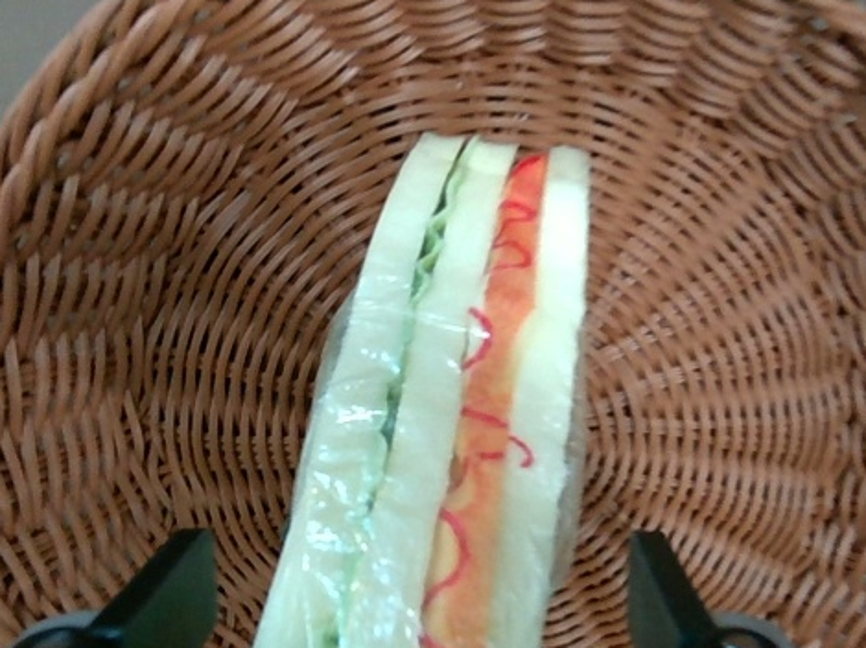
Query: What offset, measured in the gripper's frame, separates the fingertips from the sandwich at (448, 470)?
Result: 0.2 in right / 1.1 in up / 0.9 in back.
